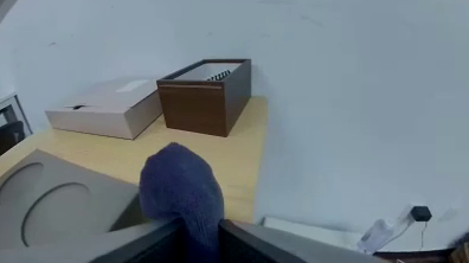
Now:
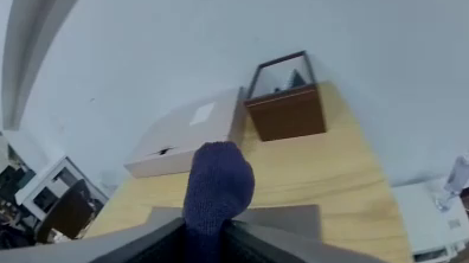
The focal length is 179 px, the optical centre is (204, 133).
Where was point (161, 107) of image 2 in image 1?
[108, 71]
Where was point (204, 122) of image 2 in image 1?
[127, 92]
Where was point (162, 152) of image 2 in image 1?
[76, 107]
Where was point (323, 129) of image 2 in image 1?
[225, 134]
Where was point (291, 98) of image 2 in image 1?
[198, 90]
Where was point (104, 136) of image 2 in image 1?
[52, 84]
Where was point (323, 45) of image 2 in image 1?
[270, 61]
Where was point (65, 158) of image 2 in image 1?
[14, 96]
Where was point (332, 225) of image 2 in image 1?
hidden
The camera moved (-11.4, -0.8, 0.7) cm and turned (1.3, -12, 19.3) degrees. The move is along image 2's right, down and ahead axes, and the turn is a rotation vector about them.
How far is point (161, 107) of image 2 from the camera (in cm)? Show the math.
Match in image 1: (108, 71)
Lens distortion: too large to triangulate
Estimated depth ≈ 64.9 cm
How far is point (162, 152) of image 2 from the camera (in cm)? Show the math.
Match in image 1: (76, 107)
Lens distortion: too large to triangulate
Estimated depth ≈ 40.6 cm
